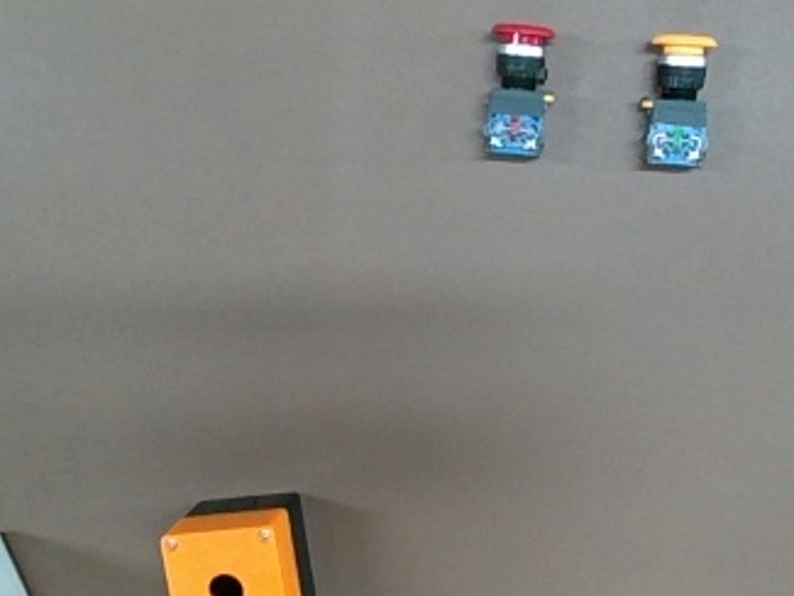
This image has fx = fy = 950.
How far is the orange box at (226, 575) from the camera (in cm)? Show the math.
Physical size ≈ 8.6 cm
Opposite edges: (168, 583), (308, 565)
Size in pixels = √((308 - 168)² + (583 - 565)²) = 141 px
Distance from the camera = focal length × physical size / size in pixels = 950 × 8.6 / 141 = 57.9 cm
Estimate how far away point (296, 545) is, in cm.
61.4
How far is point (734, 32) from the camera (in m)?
0.58
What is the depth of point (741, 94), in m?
0.58
